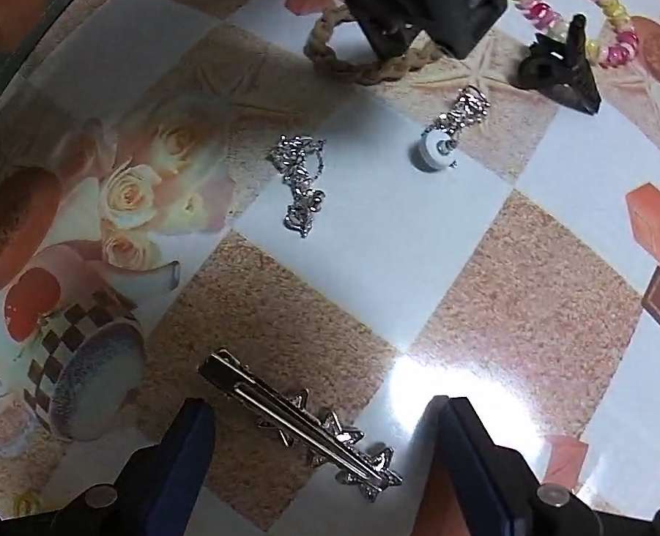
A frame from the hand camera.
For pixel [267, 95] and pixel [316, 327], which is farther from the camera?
pixel [267, 95]
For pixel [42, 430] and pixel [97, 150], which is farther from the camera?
pixel [97, 150]
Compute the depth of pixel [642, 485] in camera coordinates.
11.4 centimeters
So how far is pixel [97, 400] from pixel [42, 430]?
2.6 centimeters
